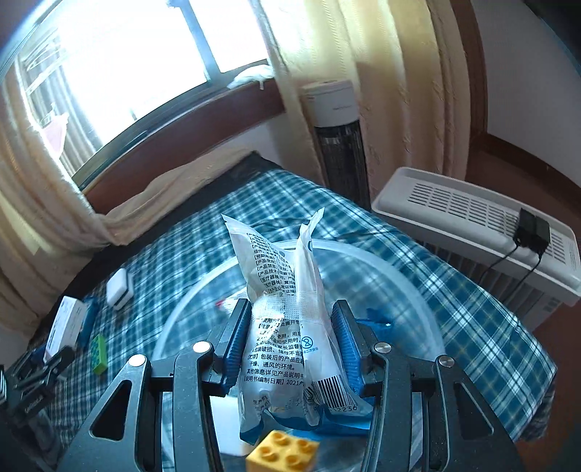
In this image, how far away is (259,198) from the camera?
0.341 m

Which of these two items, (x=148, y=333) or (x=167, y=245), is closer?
(x=148, y=333)

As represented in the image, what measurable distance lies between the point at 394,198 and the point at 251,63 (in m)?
0.551

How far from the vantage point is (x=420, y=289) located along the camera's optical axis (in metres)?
0.164

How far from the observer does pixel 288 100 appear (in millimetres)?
424

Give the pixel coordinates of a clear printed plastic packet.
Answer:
[291,326]

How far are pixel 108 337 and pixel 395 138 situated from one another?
942mm

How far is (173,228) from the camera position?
1.233ft

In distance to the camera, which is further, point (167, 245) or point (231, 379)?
point (167, 245)

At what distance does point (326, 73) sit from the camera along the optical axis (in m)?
0.433

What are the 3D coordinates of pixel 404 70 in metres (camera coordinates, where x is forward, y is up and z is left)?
(0.469, 0.547, -0.354)

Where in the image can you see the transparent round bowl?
(399, 276)

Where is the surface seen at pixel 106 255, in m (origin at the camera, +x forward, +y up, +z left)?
(0.418, -0.024, 0.460)

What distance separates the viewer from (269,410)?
7.6cm

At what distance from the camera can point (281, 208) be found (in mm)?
301

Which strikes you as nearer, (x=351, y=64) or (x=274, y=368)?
(x=274, y=368)

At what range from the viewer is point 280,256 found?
12.1 centimetres

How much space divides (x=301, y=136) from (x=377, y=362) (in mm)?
509

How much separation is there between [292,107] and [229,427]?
0.541 meters
